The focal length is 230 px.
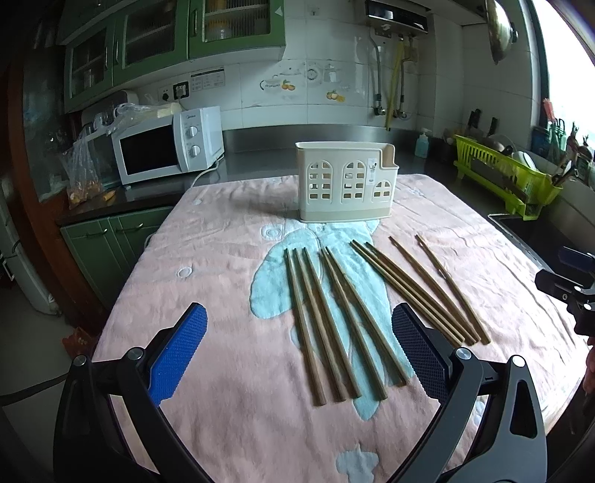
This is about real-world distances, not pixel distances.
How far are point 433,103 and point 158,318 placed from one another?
1383 mm

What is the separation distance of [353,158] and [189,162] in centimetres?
65.9

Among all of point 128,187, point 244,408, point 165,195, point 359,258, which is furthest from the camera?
point 128,187

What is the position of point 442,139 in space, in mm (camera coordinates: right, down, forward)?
(776, -549, 980)

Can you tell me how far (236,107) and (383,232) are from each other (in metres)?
0.98

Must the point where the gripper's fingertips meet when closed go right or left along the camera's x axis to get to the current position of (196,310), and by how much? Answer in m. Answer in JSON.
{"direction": "left", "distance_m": 0.052}

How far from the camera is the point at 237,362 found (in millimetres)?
208

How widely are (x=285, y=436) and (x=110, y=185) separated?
1.17 m

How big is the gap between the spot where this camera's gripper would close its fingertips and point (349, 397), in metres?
0.13

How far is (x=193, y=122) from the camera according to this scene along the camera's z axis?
2.226 feet

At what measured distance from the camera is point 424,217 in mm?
447

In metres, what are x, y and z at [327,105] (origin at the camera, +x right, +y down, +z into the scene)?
(0.140, -0.692, 1.029)

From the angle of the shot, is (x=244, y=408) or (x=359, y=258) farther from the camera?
(x=359, y=258)

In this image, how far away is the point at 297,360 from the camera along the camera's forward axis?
0.694 ft

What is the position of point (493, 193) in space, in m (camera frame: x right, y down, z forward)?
(0.745, -0.182, 0.632)

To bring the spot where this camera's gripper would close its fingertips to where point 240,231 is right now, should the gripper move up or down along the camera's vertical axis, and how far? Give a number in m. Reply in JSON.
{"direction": "up", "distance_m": 0.051}

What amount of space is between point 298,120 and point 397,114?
55.3cm

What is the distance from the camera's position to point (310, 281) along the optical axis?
1.012ft

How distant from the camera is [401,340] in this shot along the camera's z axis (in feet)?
0.32

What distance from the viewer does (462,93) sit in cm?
84.5

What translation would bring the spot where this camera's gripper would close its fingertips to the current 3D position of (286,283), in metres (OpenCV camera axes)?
(-0.017, 0.024, 0.174)

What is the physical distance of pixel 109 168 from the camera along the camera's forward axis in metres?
0.79

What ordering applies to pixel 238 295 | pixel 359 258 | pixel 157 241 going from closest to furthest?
pixel 238 295
pixel 359 258
pixel 157 241

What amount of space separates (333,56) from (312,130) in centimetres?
43.6

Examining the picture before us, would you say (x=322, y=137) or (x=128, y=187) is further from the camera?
(x=322, y=137)

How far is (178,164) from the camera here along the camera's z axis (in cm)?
75.7

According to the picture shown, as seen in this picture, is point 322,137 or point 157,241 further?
point 322,137
